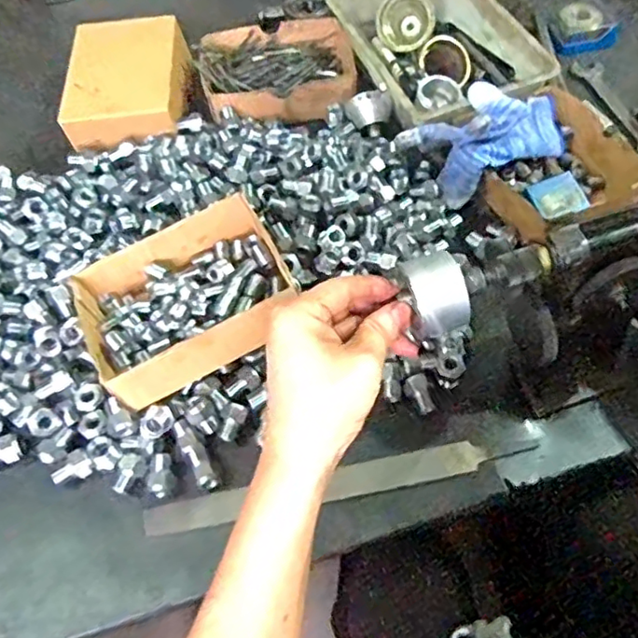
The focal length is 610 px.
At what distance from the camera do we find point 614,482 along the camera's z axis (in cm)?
56.5

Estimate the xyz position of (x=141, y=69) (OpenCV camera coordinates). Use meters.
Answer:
(-0.199, -0.281, 0.687)

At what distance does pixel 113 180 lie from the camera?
2.074 feet

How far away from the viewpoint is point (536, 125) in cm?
59.2

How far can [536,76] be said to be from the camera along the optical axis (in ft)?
2.039

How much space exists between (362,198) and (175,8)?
19.89 inches

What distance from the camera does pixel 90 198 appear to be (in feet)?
2.040

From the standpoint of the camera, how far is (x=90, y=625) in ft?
1.479

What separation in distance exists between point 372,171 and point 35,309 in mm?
334

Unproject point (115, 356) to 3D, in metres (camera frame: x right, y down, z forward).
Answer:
(-0.155, 0.028, 0.475)

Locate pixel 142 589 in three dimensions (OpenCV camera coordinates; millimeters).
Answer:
(-128, 196, 457)

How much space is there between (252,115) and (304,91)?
0.063m

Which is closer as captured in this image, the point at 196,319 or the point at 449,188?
the point at 196,319

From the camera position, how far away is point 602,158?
23.25 inches

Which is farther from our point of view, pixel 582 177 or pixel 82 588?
pixel 582 177

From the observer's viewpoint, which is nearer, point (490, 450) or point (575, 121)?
point (490, 450)

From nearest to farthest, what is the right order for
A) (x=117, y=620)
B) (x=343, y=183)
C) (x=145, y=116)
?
(x=117, y=620) → (x=343, y=183) → (x=145, y=116)

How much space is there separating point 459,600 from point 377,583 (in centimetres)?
7.8

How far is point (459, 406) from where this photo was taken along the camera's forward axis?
488mm

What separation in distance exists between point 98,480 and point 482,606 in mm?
351

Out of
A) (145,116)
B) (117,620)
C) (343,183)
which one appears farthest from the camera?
(145,116)

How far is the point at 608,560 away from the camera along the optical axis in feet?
1.731
